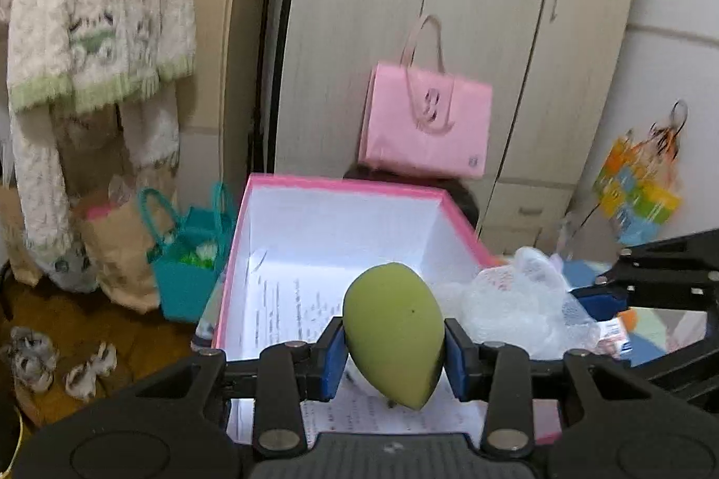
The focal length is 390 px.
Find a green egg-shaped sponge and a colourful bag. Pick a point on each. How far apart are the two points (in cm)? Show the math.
Green egg-shaped sponge: at (393, 322), depth ≈ 12.7 cm
Colourful bag: at (637, 186), depth ≈ 87.9 cm
Offset in the image plane ≈ 67.2 cm
Depth offset = 87.9 - 12.7 = 75.2 cm
Distance = √(offset in the image plane² + depth offset²) = √(67.2² + 75.2²) = 100.9 cm
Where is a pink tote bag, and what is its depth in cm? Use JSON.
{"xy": [425, 122], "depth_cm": 94.1}
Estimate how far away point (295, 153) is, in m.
1.039
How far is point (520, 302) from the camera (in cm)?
16.2
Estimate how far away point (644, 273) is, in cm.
16.7
